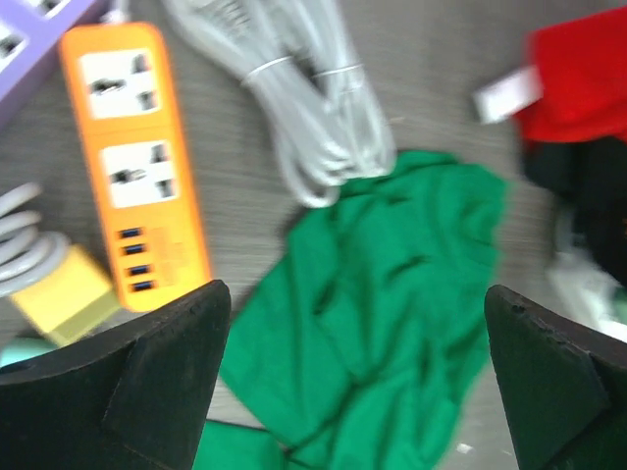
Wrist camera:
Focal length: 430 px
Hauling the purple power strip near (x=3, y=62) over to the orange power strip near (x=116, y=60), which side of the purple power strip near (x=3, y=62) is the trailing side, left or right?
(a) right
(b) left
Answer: b
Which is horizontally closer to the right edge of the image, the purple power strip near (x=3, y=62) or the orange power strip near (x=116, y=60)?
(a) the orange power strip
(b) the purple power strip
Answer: a
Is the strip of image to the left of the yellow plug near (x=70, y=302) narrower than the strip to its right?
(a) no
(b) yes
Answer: b
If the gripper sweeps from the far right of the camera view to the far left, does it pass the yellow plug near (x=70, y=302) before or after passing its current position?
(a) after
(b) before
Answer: a
